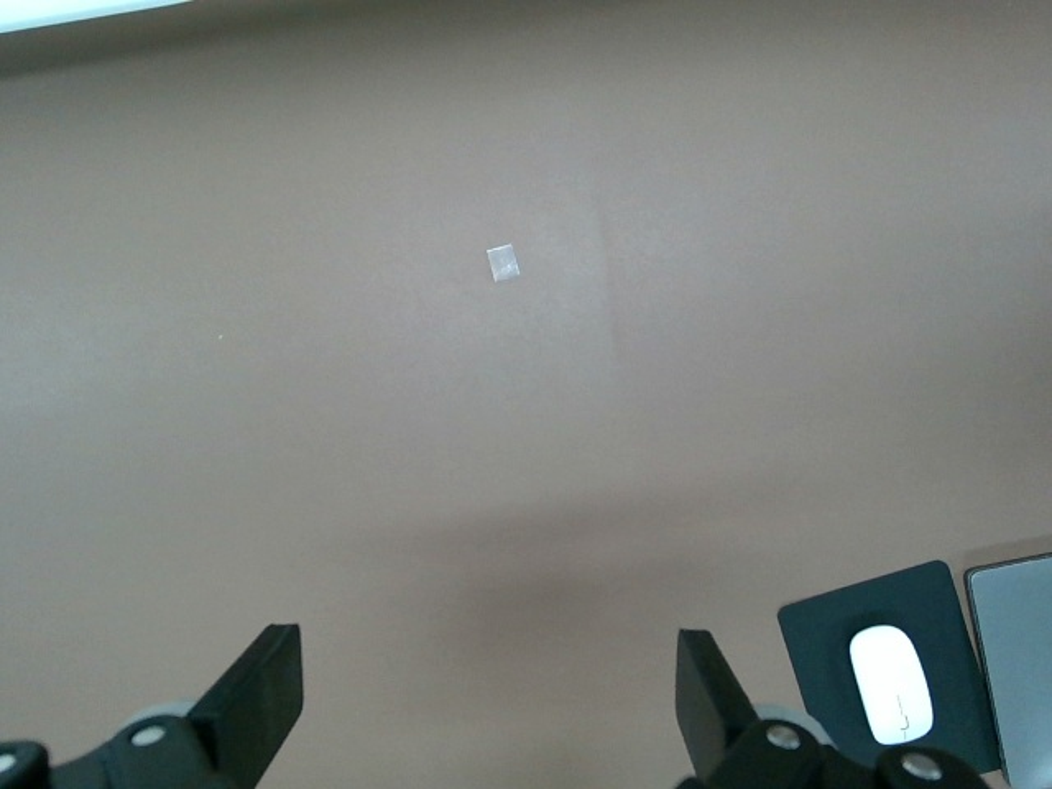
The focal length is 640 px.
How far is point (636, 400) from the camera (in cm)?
58.8
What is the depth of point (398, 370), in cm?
59.9
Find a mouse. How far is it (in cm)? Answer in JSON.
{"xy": [888, 681], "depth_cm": 57.1}
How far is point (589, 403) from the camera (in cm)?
59.1
